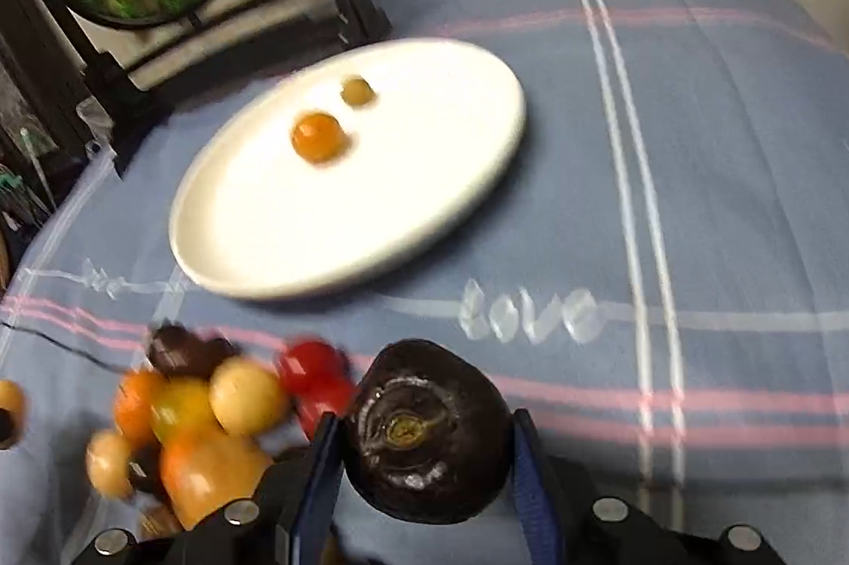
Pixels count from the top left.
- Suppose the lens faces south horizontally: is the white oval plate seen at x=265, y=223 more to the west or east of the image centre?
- East.
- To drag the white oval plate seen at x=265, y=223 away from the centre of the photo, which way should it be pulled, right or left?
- Left.
